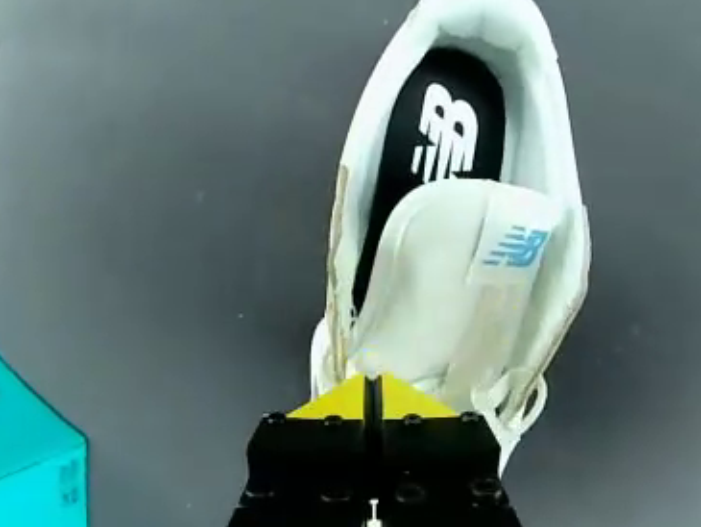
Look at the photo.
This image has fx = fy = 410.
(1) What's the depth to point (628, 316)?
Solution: 8.0 in.
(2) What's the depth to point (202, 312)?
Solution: 9.6 in.
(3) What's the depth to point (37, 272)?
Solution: 10.7 in.
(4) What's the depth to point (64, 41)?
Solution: 11.0 in.
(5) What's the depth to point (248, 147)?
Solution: 9.5 in.
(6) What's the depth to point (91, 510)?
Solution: 10.4 in.
